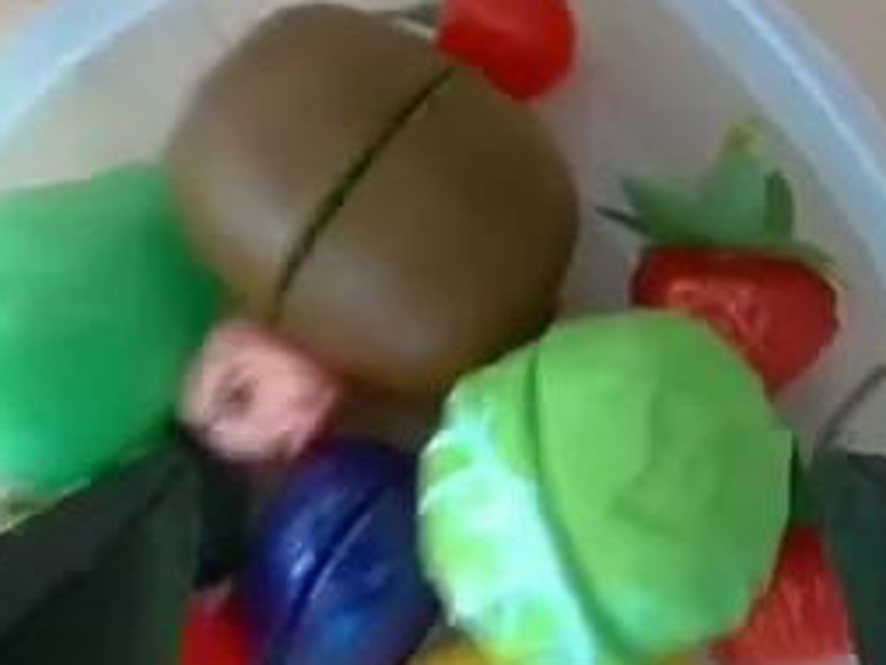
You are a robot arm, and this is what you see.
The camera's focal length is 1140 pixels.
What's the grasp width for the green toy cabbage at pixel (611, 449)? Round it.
5 centimeters
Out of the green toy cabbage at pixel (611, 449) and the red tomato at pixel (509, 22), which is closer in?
the green toy cabbage
